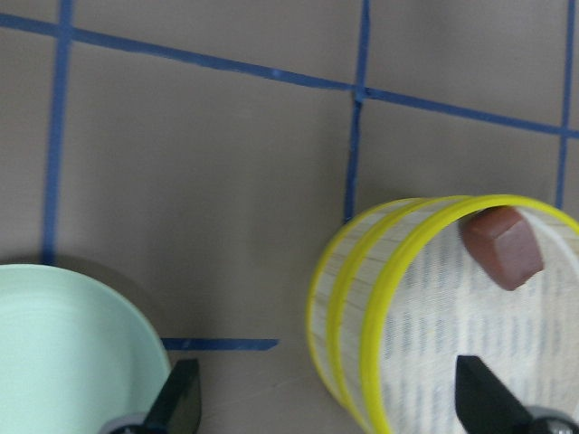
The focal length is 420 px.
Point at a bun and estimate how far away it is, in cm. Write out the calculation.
Location: (502, 247)
Edges: (479, 263), (528, 225)
Span in pixels = √((528 − 479)² + (263 − 225)²) = 62 px
Real span ≈ 4.7 cm
Depth = focal length × real span ÷ span in pixels = 420 × 4.7 ÷ 62 = 31.8 cm
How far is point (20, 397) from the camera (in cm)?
31.4
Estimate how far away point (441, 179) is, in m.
0.411
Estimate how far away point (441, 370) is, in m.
0.316
